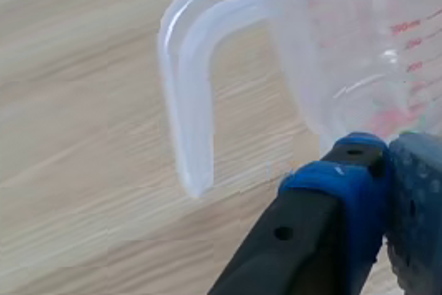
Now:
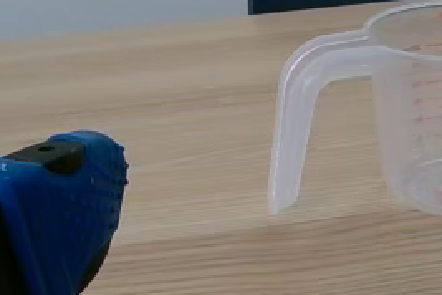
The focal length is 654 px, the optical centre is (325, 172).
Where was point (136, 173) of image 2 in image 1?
[15, 185]
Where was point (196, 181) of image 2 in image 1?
[88, 176]
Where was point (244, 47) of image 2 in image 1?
out of view
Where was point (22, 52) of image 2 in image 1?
out of view
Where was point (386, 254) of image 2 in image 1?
hidden
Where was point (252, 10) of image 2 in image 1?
out of view
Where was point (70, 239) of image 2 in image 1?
on the gripper
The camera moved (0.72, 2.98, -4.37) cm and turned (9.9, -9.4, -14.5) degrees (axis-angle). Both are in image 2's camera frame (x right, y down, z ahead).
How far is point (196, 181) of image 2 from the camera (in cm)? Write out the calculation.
Match in image 1: (88, 176)
Lens distortion: small
Corrected for the turn = (88, 176) rotated by (-9.9, 9.4, 14.5) degrees = (193, 242)
Shift in y = 242 - 181 = 61 px
Pixels from centre = 242 - 172 = 70 px
Depth = (focal length · move down - pixels from centre · move ahead) / shift = (654 · 2.98 - 70 · (-4.37)) / 61 = (1948.92 - (-305.9)) / 61 = 2254.82 / 61 = 37.0 cm
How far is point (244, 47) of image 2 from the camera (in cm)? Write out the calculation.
Match in image 1: out of view, so can't triangulate
Depth by eye ≈ 57.8 cm
